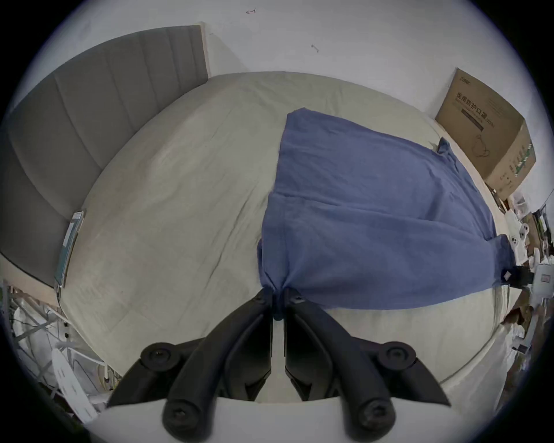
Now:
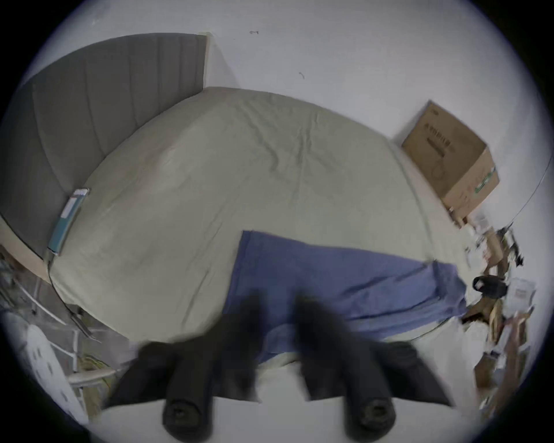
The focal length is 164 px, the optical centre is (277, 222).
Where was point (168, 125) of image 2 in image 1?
[167, 121]
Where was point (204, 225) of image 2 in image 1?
[198, 247]
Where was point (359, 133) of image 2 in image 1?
[391, 105]
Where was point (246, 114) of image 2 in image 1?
[257, 93]
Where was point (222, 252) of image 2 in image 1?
[224, 287]
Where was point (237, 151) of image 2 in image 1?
[246, 135]
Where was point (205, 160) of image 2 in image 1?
[204, 153]
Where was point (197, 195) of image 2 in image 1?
[190, 202]
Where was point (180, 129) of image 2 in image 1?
[179, 123]
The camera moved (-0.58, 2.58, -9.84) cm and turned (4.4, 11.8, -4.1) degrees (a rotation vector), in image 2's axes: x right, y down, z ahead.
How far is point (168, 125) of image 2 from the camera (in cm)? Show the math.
Same point in image 1: (167, 121)
Lens distortion: too large to triangulate
Estimated depth ≈ 38.4 cm
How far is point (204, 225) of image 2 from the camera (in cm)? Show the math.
Same point in image 1: (198, 247)
Lens distortion: too large to triangulate
Estimated depth ≈ 23.9 cm
